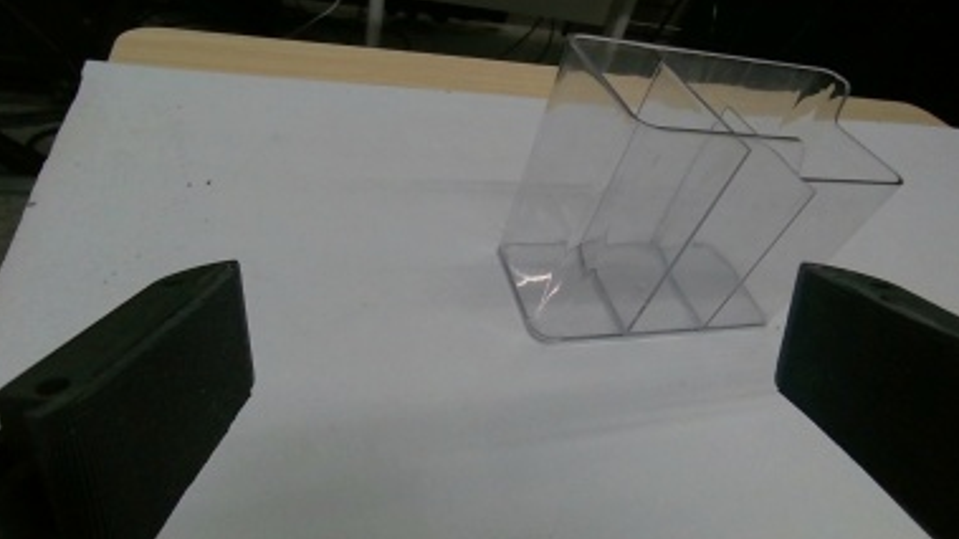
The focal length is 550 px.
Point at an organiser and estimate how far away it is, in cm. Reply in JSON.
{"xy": [679, 226], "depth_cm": 20.9}
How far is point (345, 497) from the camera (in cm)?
16.7
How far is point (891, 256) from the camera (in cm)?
34.1
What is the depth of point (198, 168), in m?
0.253
